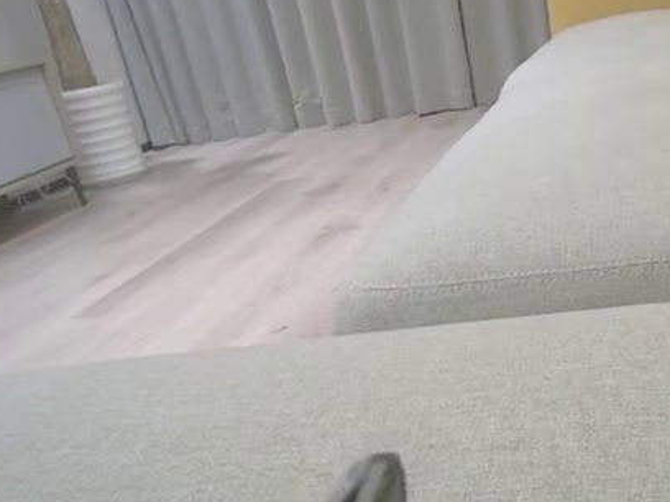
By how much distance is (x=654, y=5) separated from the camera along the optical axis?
2.725 m

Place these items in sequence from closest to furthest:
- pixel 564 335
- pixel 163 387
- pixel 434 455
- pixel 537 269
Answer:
pixel 434 455, pixel 564 335, pixel 163 387, pixel 537 269

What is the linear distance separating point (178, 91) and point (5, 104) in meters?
1.317

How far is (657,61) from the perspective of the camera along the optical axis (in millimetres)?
1435

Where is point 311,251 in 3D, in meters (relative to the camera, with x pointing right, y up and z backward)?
(-0.054, -0.006, -2.158)

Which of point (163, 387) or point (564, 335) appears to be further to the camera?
point (163, 387)

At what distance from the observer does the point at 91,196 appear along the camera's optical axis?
142.52 inches

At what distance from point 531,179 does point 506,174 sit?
5.2 cm

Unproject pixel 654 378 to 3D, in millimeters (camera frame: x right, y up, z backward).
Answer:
(141, -54, -344)

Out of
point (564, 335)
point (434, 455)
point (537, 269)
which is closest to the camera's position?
point (434, 455)

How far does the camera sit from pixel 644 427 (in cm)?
30.5

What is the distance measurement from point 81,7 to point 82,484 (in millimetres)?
4022

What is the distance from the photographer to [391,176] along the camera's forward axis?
282.8 cm

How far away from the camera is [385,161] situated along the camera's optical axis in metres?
3.072

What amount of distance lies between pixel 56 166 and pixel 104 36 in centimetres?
113.1

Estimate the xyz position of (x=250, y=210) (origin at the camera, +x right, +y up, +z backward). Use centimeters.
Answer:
(-24.6, 11.4, -274.4)

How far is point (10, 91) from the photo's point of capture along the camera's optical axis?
3217mm

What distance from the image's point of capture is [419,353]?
452 millimetres

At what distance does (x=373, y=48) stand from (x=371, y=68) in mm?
87

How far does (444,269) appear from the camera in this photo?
2.346 ft

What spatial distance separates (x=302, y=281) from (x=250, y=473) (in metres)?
1.597

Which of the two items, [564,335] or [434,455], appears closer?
[434,455]
